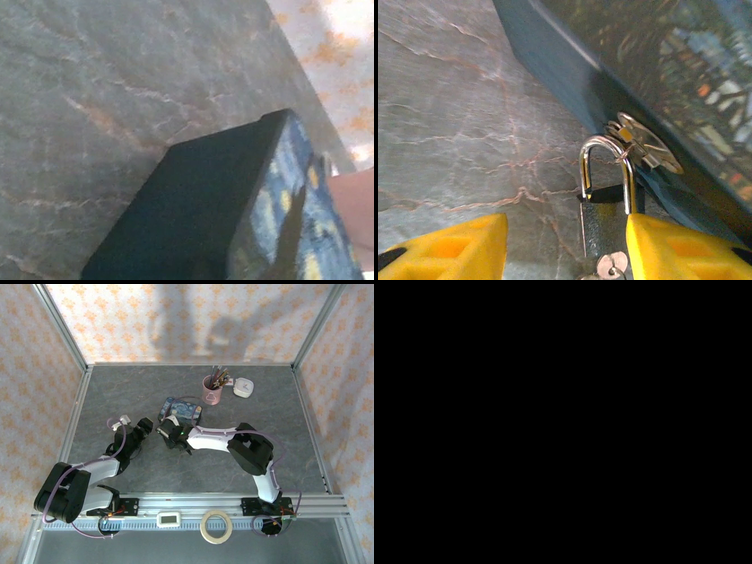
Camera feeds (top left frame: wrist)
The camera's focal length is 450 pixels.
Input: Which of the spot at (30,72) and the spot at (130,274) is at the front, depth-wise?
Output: The spot at (130,274).
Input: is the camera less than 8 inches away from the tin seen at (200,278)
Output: Yes.
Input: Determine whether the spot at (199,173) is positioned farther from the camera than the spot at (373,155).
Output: No.
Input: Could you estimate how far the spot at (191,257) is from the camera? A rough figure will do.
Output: ~6 inches.
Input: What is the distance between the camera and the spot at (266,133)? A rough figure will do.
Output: ~9 inches.
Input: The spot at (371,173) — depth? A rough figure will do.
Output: ~15 inches.
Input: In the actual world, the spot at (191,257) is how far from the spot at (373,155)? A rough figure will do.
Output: ~25 inches.
